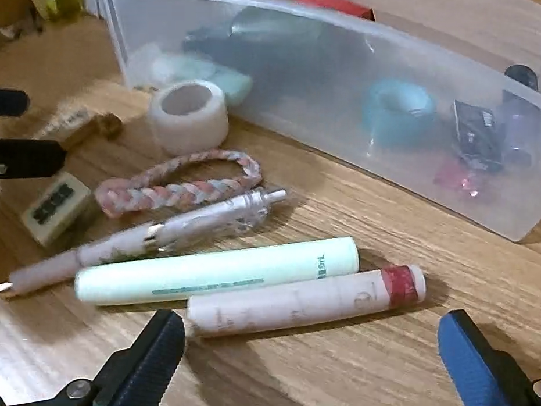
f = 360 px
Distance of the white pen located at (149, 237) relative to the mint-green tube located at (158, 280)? 2.3 cm
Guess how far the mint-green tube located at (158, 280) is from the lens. 12.0 cm
